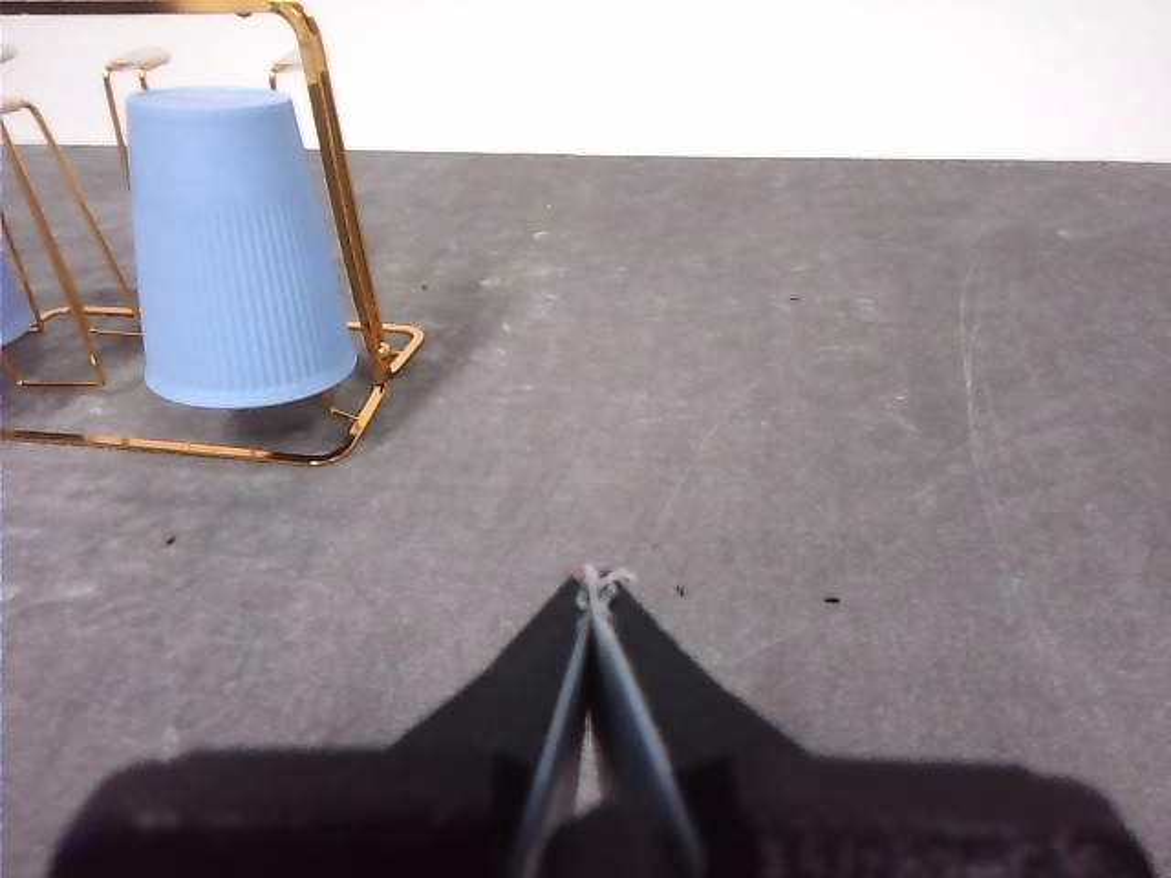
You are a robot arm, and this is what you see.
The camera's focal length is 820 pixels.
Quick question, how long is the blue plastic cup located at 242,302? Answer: 11.3 centimetres
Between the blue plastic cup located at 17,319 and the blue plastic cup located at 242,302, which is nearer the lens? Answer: The blue plastic cup located at 242,302
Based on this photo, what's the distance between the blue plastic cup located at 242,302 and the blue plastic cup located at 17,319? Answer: 15.3 centimetres
